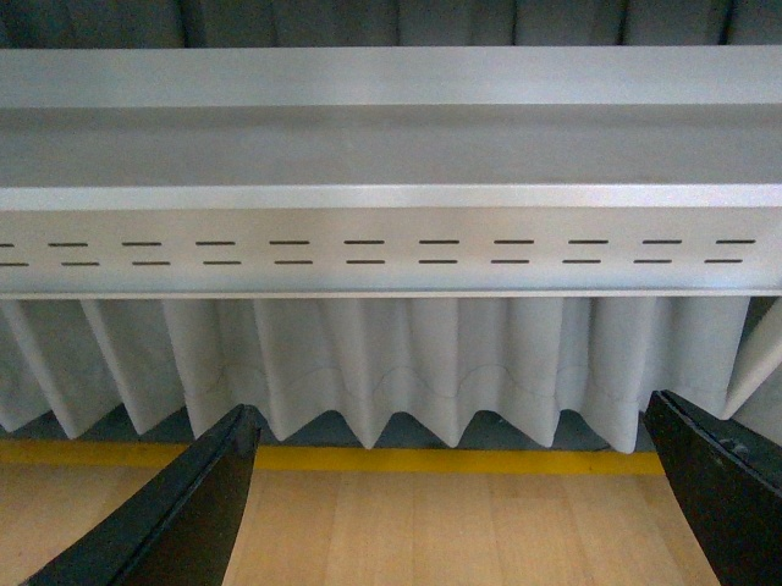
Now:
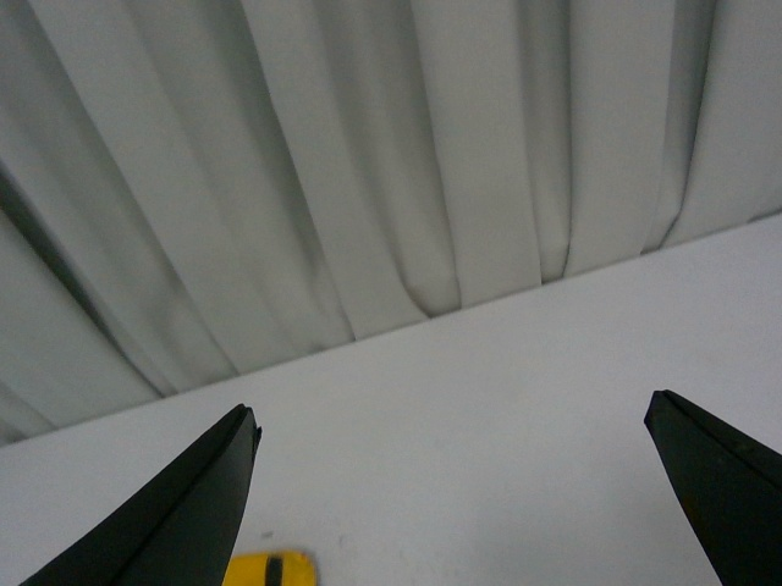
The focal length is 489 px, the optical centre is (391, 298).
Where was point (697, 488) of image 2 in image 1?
on the gripper
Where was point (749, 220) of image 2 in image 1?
out of view
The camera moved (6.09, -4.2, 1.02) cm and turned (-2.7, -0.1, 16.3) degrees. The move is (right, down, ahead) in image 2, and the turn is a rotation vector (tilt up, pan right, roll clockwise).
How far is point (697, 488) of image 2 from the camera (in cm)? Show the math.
In image 1: it moves with the camera, so can't triangulate
Depth: about 8.5 cm
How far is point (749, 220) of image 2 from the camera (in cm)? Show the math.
In image 1: out of view, so can't triangulate
Depth: about 54.6 cm
